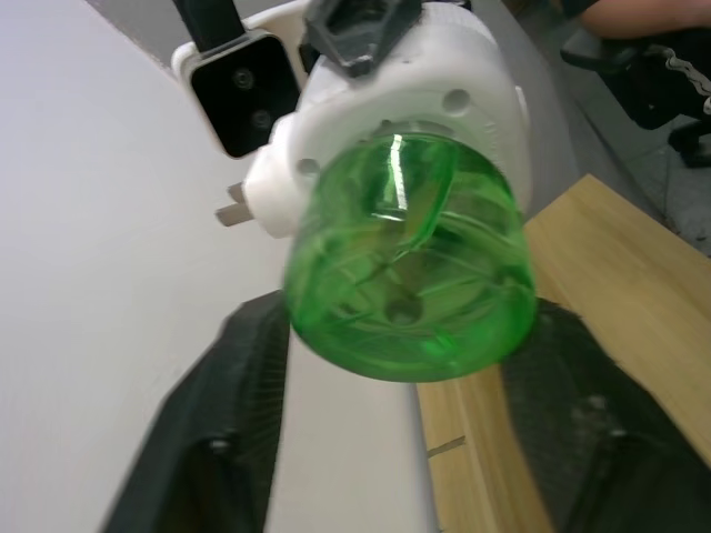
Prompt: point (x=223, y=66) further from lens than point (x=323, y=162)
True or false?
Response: True.

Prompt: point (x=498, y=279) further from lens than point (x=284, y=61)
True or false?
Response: False.

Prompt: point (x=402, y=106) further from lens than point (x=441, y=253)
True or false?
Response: True.

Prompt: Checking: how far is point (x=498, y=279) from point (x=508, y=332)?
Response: It's about 1.1 cm.

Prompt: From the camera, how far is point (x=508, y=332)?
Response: About 7.7 cm from the camera.

